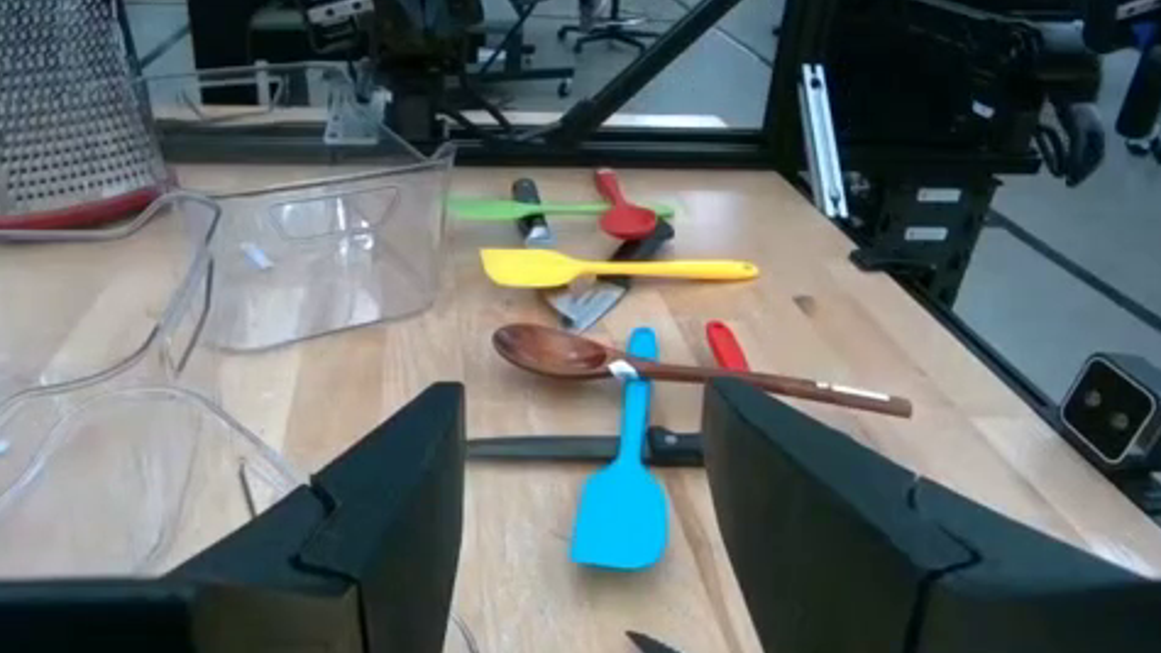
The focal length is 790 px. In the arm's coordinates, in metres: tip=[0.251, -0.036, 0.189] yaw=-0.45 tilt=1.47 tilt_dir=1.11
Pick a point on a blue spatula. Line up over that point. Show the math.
Blue spatula: at (622, 519)
Spot straight below the gripper: below the image
Gap right in the image ≈ 0.050 m
Gap up in the image ≈ 0.170 m
Image right, in the arm's axes = (cos(yaw), sin(yaw)) = (cos(-0.45), sin(-0.45)) = (0.900, -0.435)
Image up, in the arm's axes = (-sin(yaw), cos(yaw)) = (0.435, 0.900)
Move = gap right × image right + gap up × image up = 0.050 × (0.900, -0.435) + 0.170 × (0.435, 0.900) = (0.119, 0.131) m
Target = tip + move = (0.251, -0.036) + (0.119, 0.131) = (0.370, 0.095) m
Distance to move = √(0.119² + 0.131²) = 0.177 m
Lined up before the move (within 0.02 m)? 0.177 ≥ 0.02, so no
